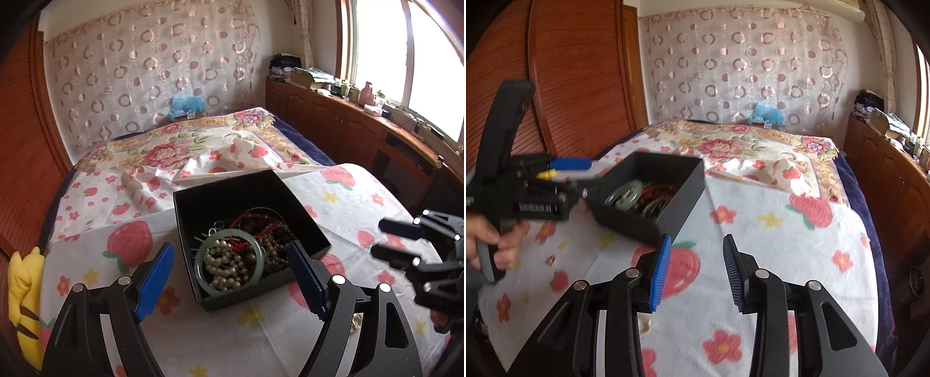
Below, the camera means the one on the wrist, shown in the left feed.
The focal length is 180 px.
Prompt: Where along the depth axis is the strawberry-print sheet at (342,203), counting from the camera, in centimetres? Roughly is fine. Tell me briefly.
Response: The strawberry-print sheet at (342,203) lies at roughly 26 centimetres from the camera.

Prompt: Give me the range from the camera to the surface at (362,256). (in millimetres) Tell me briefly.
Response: The z-distance from the camera to the surface at (362,256) is 184 millimetres.

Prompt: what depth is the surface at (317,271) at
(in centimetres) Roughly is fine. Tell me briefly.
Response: The distance from the camera to the surface at (317,271) is 8 centimetres.

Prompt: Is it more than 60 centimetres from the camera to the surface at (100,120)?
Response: Yes.

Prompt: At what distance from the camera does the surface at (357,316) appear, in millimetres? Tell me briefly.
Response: Seen from the camera, the surface at (357,316) lies at a depth of 130 millimetres.

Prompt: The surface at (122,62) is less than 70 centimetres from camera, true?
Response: No.

